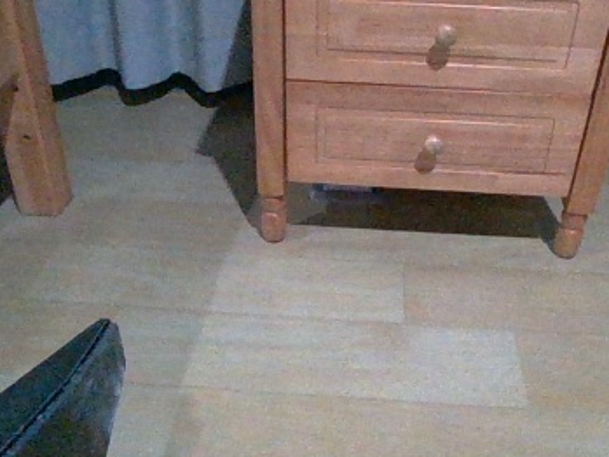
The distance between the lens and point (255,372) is 788 mm.
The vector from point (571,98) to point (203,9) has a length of 618 mm.
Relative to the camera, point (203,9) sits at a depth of 1142 mm.
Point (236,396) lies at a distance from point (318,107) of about 361 mm.
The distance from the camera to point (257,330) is 844 mm.
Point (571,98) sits 824 mm from the camera.
